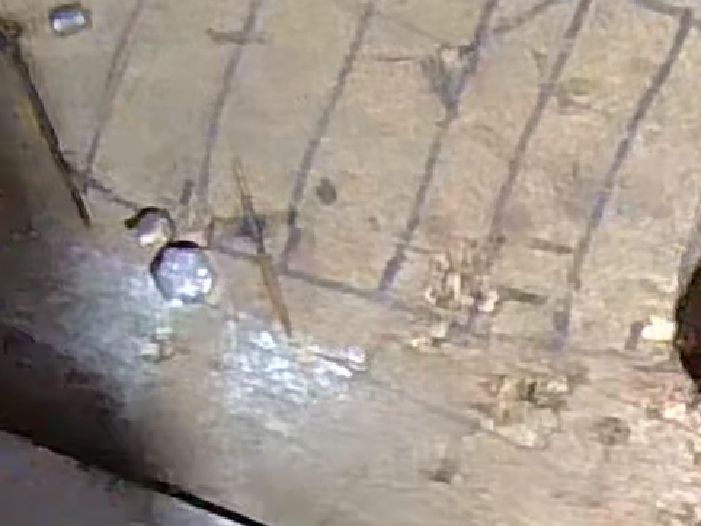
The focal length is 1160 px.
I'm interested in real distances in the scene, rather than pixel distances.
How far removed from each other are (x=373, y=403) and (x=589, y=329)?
0.131 feet

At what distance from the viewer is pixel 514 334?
8.02 inches

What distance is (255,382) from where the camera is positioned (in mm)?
207

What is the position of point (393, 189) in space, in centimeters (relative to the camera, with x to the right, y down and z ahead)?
(0.7, -1.3, 20.4)

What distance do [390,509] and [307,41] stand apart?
84 millimetres

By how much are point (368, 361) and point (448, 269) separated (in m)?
0.021

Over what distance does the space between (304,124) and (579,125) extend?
47mm

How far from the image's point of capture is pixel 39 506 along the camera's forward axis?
20.6 centimetres

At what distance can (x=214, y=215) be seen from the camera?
20.7 cm

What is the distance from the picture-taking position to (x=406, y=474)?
20.5cm

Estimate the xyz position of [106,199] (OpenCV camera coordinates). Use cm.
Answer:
(-4.4, -1.1, 20.8)

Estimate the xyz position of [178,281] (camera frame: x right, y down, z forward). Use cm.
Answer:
(-3.1, 0.3, 20.7)

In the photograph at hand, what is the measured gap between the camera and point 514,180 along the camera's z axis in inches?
7.98

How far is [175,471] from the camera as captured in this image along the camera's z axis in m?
0.207

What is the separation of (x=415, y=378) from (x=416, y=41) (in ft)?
0.193

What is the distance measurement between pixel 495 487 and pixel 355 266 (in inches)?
1.81

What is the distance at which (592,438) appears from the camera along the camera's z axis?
0.203 meters

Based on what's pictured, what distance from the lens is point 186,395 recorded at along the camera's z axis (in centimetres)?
20.8
